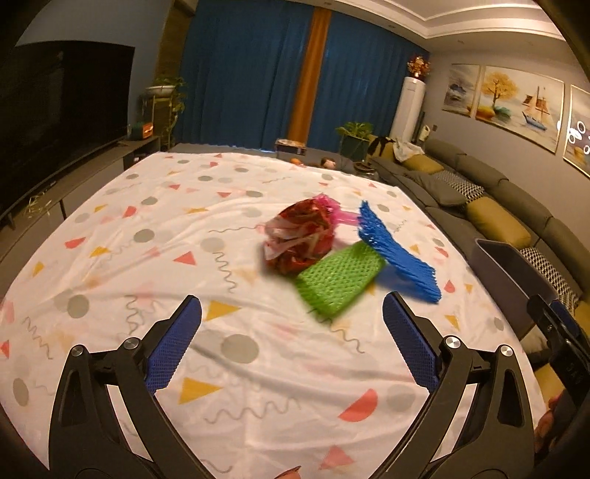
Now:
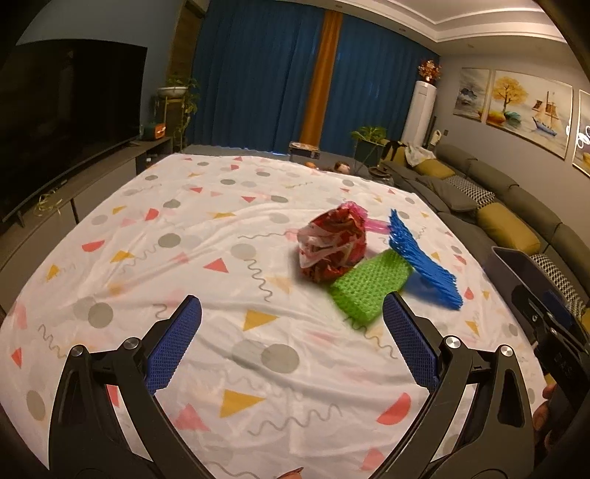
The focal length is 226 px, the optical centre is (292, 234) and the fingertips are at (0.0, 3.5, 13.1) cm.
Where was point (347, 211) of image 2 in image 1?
[310, 202]
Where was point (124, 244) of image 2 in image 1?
[103, 240]
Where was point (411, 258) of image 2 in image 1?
[383, 250]
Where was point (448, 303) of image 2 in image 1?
[426, 296]
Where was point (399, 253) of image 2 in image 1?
[370, 244]
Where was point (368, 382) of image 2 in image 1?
[331, 376]
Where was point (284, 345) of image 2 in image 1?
[244, 335]
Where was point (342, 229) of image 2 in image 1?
[307, 220]
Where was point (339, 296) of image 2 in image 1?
[304, 288]
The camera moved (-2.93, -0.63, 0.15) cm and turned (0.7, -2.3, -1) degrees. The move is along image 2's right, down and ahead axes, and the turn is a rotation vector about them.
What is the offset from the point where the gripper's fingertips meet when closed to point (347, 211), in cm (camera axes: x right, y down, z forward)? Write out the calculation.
Match in image 1: (310, 202)
Lens distortion: small
With the camera's turn undone = (310, 202) rotated by (-0.7, 2.3, 1) degrees = (320, 205)
Disparity in x = 320 - 347 = -27 px
Pixels from centre = 320 - 292 = 28 px
Depth = (focal length * move right - pixels from centre * move ahead) / disparity = (226 * (-2.93) - 28 * 0.15) / (-27) = (-662.18 - 4.2) / (-27) = -666.38 / (-27) = 24.7 cm
Right of the camera ≈ 6.2 cm
Down from the camera ≈ -2.6 cm
Offset = (right, down, depth) - fingertips = (6.2, -2.6, 24.7) - (0.0, 3.5, 13.1) = (6.2, -6.1, 11.6) cm
Between the fingers? no
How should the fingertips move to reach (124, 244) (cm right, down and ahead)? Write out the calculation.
Match in image 1: (103, 240)
Lens distortion: too large to triangulate
Estimated depth ≈ 23.4 cm
Right of the camera ≈ -21.9 cm
Down from the camera ≈ 1.3 cm
Offset = (right, down, depth) - fingertips = (-21.9, 1.3, 23.4) - (0.0, 3.5, 13.1) = (-21.9, -2.2, 10.3) cm
Between the fingers? no
